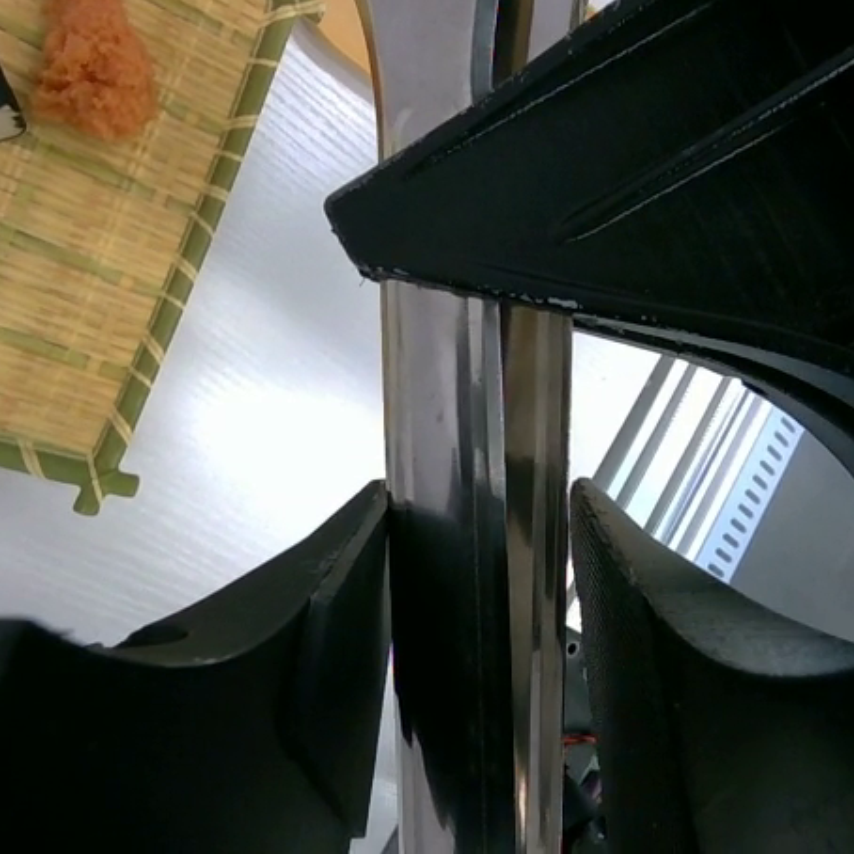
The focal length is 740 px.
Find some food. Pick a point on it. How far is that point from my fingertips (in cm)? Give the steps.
Where the fingertips would meet: pixel (480, 498), depth ≈ 14.9 cm
Food: pixel (96, 81), depth ≈ 24.0 cm
Forward = object depth - fingertip depth = 24.0 - 14.9 = 9.1 cm
Right of the fingertips ≈ -12.6 cm
Down from the fingertips ≈ -12.5 cm
Straight-line distance = √(forward² + right² + down²) = √(9.1² + (-12.6)² + (-12.5)²) = 19.9 cm
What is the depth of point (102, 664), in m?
0.042
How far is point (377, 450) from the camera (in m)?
0.347
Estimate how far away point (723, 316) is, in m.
0.104
